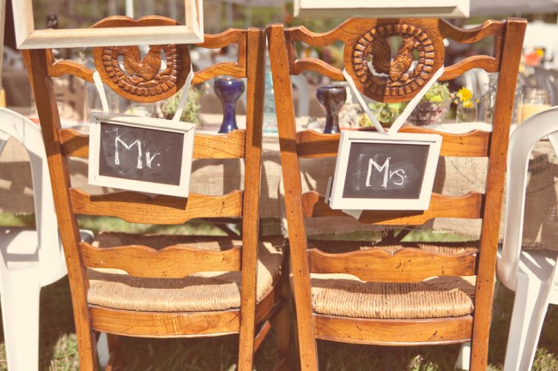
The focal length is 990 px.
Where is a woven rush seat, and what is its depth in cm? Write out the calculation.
Position in the image: (178, 288)
Edge pixels: (91, 284), (280, 271)
Span in the image = sqrt((280 - 91)^2 + (284 - 271)^2) = 189 px
True span ≈ 43.9 cm
Distance = focal length * true span / span in the image = 990 * 43.9 / 189 = 230.0 cm
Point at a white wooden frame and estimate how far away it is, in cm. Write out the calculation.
Position in the image: (384, 201)
Edge pixels: (332, 183), (438, 158)
Span in the image = sqrt((438 - 332)^2 + (183 - 158)^2) = 109 px
True span ≈ 22.3 cm
Distance = focal length * true span / span in the image = 990 * 22.3 / 109 = 202.5 cm
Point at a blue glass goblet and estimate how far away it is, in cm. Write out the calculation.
Position in the image: (228, 100)
Edge pixels: (228, 77), (228, 131)
Span in the image = 131 - 77 = 54 px
True span ≈ 14.5 cm
Distance = focal length * true span / span in the image = 990 * 14.5 / 54 = 265.8 cm
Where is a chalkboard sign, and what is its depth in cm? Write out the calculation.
Position in the image: (385, 171)
Edge pixels: (332, 182), (437, 161)
Span in the image = sqrt((437 - 332)^2 + (182 - 161)^2) = 107 px
True span ≈ 21.8 cm
Distance = focal length * true span / span in the image = 990 * 21.8 / 107 = 201.7 cm
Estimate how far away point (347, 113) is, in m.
2.79
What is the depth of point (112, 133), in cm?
207.1
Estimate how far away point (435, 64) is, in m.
1.96
